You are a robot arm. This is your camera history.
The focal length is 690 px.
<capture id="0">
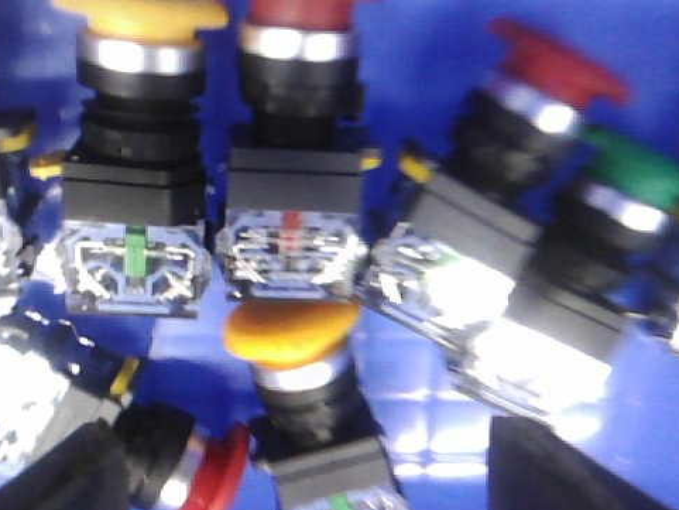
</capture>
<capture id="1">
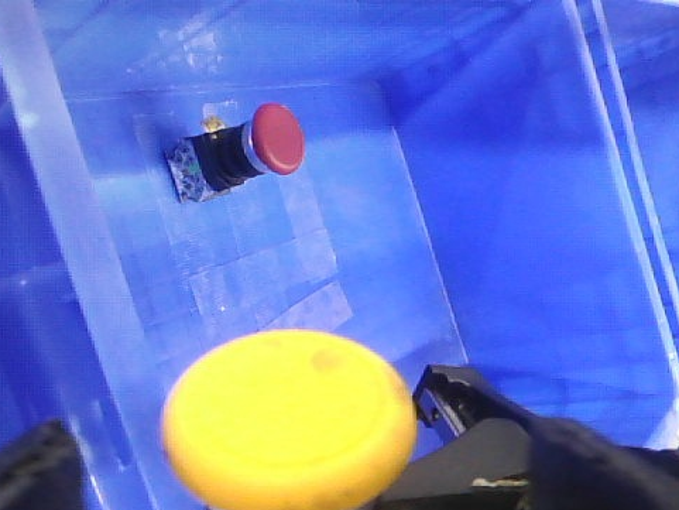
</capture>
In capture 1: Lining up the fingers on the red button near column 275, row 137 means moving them 1 cm to the left and 3 cm up.
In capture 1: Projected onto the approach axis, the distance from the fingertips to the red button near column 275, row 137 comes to 27 cm.
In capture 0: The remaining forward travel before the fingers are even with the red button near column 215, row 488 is 6 cm.
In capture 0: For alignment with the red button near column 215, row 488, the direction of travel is left.
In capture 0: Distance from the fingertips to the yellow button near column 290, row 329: 6 cm.
